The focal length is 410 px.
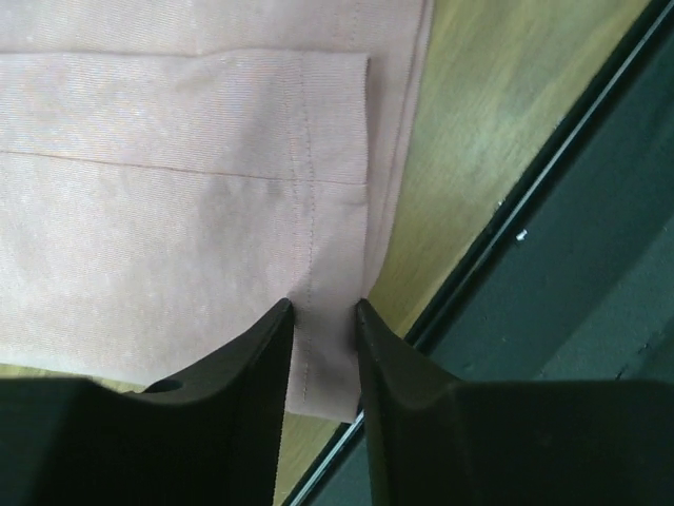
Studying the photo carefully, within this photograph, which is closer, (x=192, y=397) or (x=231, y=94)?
(x=192, y=397)

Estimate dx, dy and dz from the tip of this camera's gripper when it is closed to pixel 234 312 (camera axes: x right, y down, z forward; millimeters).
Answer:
(-33, 2, 5)

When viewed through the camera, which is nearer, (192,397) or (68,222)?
(192,397)

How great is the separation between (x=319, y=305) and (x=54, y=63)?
0.12 m

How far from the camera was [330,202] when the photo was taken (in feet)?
0.47

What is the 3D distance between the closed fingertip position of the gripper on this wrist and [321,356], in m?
0.02

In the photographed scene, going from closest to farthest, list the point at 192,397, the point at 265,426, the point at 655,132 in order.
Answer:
the point at 192,397 → the point at 265,426 → the point at 655,132

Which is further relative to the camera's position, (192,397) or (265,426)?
(265,426)

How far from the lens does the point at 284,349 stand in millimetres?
123

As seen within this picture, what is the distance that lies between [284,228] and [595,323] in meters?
0.12

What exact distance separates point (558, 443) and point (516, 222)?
123mm

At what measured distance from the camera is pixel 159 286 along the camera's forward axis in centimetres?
15.4

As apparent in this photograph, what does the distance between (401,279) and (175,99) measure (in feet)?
0.33

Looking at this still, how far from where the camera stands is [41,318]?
6.37 inches

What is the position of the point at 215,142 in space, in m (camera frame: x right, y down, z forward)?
(-0.043, -0.039, 0.141)

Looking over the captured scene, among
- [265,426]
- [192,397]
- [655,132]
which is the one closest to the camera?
[192,397]

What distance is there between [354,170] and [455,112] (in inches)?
1.50

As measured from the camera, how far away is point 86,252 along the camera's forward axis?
153mm

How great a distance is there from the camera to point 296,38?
0.13 m

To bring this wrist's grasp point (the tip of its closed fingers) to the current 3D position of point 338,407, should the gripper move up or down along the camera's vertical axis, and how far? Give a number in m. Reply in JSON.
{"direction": "down", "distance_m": 0.039}

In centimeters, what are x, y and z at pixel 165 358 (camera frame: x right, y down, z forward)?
(-6.8, 4.0, 16.1)

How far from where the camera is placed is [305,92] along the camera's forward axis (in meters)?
0.14

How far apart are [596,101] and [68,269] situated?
19.5 cm

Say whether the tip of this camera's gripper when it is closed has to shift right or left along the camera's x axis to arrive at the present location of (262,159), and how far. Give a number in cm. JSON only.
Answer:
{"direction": "left", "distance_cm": 2.0}

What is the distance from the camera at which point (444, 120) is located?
5.35 inches

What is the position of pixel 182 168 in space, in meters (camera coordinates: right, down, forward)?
(-0.055, -0.031, 0.144)

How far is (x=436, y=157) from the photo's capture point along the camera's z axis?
0.14 metres
